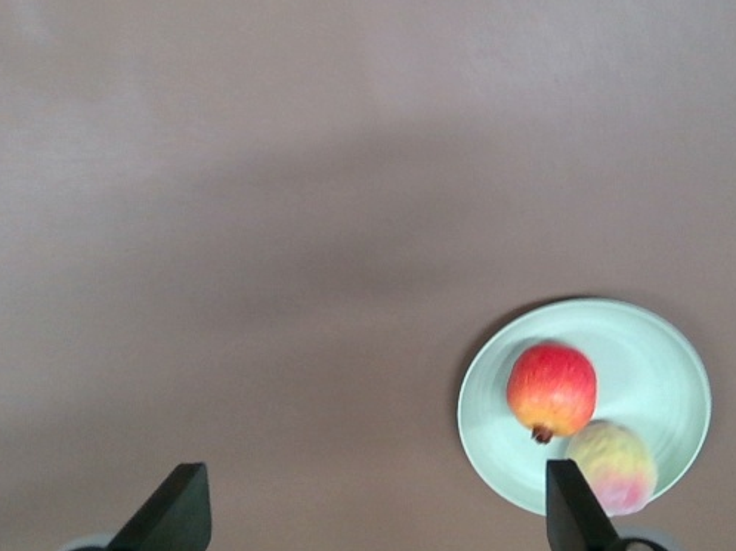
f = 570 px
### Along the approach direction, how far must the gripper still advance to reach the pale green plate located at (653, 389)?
~35.3 centimeters

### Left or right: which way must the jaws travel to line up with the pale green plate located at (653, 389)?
Right

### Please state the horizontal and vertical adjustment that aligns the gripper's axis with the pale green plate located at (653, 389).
Right by 23.5 centimeters, down by 10.0 centimeters

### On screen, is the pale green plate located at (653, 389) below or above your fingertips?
Above

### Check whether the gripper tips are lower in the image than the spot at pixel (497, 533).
No

